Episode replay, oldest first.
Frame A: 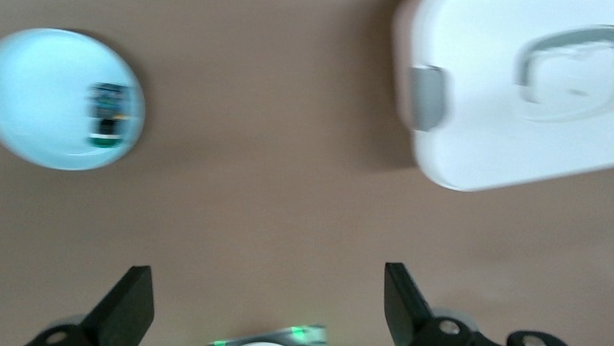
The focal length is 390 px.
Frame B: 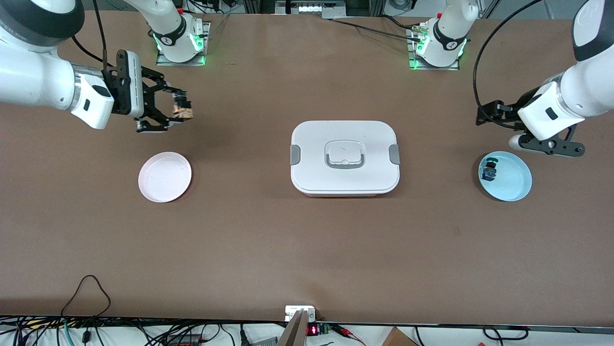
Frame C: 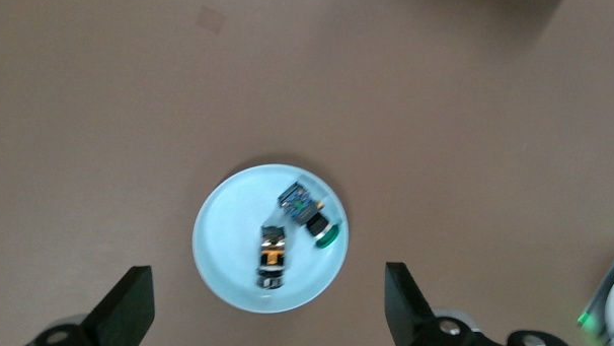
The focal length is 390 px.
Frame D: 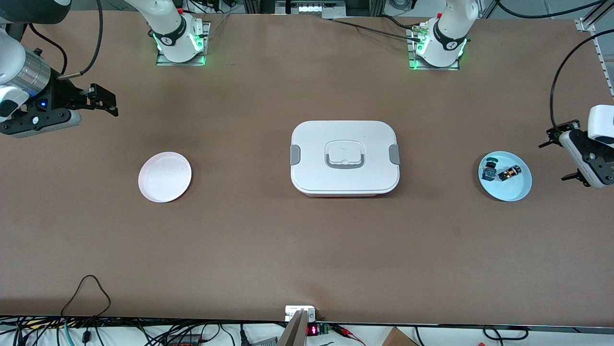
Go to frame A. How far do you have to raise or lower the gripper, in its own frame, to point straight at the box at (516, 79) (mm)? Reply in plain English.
Should be 85 millimeters up.
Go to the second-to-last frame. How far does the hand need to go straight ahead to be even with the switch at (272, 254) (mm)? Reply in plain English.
Approx. 278 millimeters.
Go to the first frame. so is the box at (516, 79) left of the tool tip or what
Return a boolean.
False
